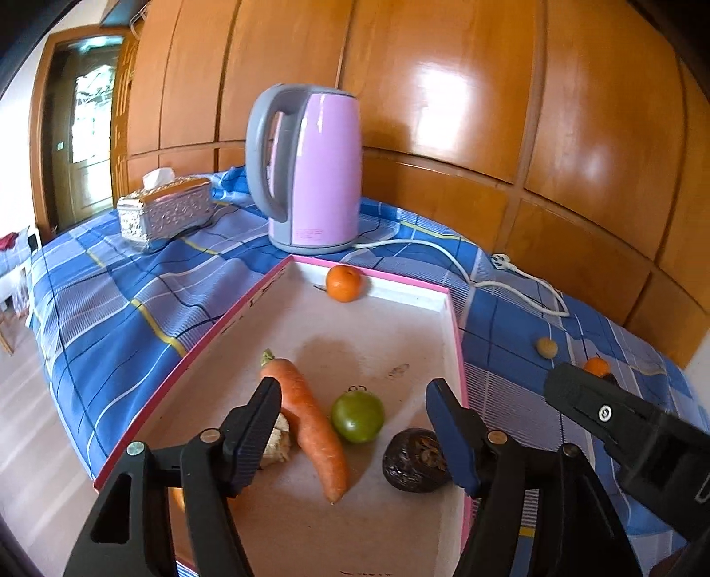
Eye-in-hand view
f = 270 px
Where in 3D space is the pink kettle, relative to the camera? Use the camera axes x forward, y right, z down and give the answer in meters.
(0.339, -0.057, -0.146)
